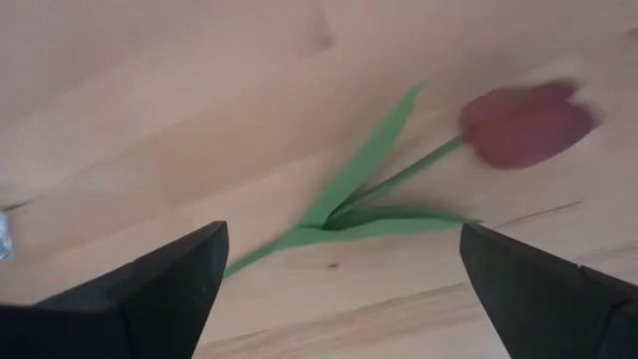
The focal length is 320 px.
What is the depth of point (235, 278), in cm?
20.6
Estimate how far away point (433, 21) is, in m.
0.146
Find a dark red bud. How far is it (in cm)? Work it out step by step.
Location: (523, 124)
Edge pixels: (509, 86), (543, 160)
Size in the image = sqrt((543 - 509)^2 + (160 - 86)^2) = 81 px
Physical size: about 3.6 cm
Distance = focal length * physical size / size in the image = 320 * 3.6 / 81 = 14.2 cm
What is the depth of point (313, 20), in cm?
15.7
